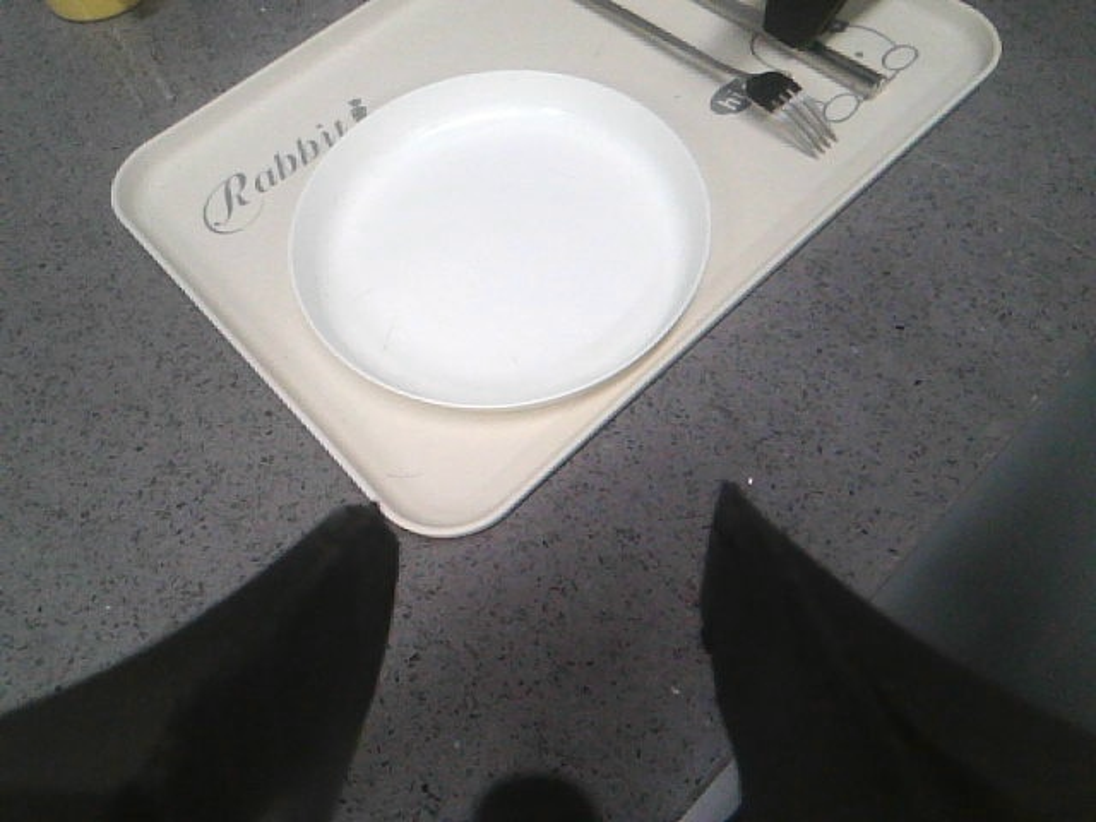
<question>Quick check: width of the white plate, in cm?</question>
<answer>18.3 centimetres.</answer>
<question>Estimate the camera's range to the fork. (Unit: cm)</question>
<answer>40.2 centimetres.</answer>
